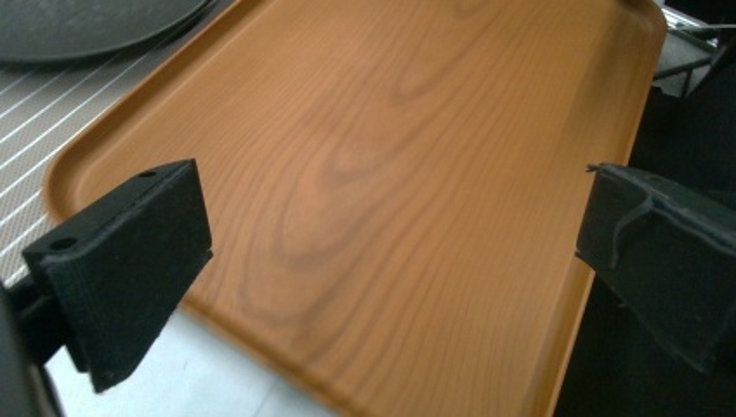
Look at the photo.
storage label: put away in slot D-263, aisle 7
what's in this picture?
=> a brown wood-grain tray seen between two black gripper fingers, with part of a dark round object at the top left and a striped surface under it.
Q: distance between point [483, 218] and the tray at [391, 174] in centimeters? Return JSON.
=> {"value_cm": 5.8}
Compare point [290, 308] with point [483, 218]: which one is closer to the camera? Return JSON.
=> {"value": "point [290, 308]"}
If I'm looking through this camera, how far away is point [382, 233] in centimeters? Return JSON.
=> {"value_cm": 20.2}
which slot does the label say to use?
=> the label says slot D-263.
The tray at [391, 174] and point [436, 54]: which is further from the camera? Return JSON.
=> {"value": "point [436, 54]"}
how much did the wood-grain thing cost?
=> can't tell from the photo
